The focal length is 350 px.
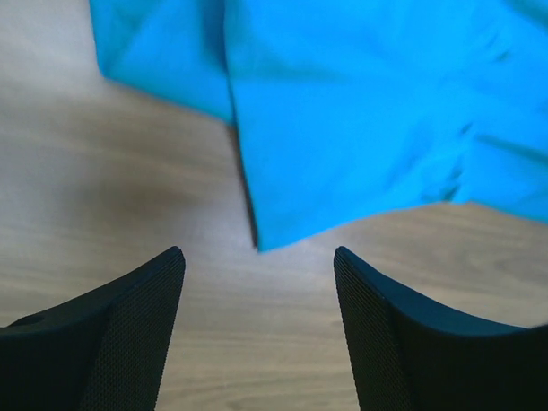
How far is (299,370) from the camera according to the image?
0.846ft

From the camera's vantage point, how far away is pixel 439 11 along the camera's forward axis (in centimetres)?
20.9

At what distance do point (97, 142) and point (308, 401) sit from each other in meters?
0.240

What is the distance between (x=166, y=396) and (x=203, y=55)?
205 millimetres

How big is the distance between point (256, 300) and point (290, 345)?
0.050 metres

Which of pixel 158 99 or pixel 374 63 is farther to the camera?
pixel 374 63

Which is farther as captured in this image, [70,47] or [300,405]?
[300,405]

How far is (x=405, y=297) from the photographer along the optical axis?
0.292 ft

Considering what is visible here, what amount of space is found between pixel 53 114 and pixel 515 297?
1.317 feet

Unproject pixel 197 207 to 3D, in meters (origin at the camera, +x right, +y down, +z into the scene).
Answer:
(-0.042, 0.001, 0.193)

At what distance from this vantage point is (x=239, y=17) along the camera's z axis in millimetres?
170

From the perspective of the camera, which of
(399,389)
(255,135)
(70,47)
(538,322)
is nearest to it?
(399,389)

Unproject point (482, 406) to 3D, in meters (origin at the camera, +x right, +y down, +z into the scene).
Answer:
(0.030, 0.029, 0.050)

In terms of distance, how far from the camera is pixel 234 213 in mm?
202

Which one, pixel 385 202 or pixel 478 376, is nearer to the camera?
pixel 478 376

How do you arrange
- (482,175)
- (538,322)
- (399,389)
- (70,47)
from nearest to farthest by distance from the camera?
(399,389) → (70,47) → (482,175) → (538,322)

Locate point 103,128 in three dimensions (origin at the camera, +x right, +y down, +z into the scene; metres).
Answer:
(-0.081, -0.036, 0.165)

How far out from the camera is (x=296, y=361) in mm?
254

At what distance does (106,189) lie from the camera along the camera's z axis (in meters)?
0.173

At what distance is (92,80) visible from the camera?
0.518 ft

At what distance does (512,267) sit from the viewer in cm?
32.2

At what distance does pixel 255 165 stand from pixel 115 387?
135 millimetres

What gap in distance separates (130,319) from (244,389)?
0.183 metres
